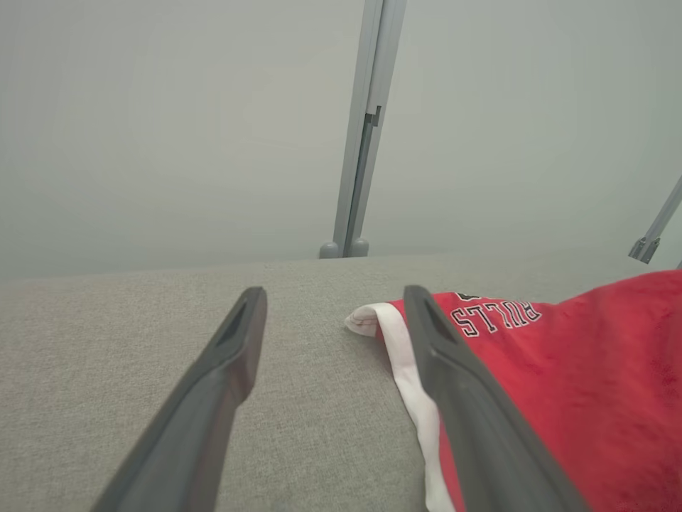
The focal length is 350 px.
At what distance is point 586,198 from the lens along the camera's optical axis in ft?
2.950

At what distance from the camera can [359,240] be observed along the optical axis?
2.463 feet

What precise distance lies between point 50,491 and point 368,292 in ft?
0.869

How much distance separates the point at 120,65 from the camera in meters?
0.469

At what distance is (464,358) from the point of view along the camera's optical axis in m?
0.075

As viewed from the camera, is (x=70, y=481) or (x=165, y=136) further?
(x=165, y=136)

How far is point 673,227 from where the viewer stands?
3.357 ft

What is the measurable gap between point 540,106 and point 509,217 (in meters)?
0.255

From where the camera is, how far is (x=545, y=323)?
0.709ft

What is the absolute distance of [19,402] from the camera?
0.195m

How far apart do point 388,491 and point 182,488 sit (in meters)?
0.158

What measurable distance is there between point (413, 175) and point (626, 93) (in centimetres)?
53.5

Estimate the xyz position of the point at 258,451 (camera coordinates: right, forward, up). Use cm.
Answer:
(-4.5, 18.6, -10.8)

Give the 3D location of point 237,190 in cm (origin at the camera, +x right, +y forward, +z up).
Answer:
(-17.6, 60.5, 11.3)

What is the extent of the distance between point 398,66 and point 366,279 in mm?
419

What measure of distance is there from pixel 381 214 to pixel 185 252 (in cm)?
39.1

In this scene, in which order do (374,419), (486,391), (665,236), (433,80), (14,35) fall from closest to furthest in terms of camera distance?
(486,391)
(374,419)
(14,35)
(433,80)
(665,236)

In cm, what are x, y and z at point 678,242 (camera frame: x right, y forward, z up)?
(103.7, 102.2, 4.2)

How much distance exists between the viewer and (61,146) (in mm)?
490

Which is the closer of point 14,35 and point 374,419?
point 374,419

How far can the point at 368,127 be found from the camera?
638 millimetres

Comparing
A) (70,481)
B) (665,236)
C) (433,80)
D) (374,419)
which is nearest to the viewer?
(70,481)

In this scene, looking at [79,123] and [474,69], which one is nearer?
[79,123]
